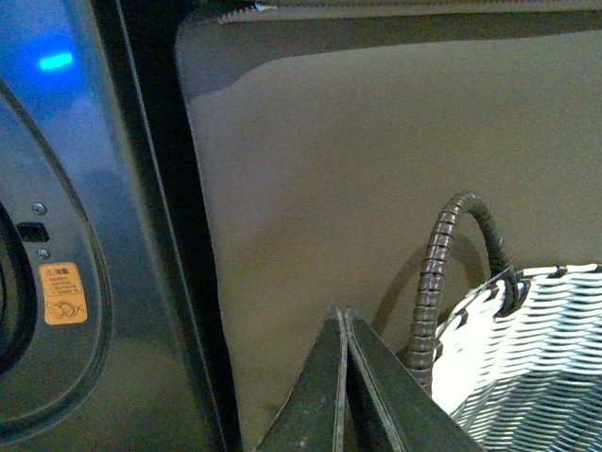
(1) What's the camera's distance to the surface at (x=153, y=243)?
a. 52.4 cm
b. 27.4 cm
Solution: b
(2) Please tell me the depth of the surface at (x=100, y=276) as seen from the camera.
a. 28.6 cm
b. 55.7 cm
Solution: a
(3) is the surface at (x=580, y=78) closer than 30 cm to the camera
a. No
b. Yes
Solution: b
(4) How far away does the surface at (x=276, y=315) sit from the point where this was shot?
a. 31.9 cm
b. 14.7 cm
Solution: a
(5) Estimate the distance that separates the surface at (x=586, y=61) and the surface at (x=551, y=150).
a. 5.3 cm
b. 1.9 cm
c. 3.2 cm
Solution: a
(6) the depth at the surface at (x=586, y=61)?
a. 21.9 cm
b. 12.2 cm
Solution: a
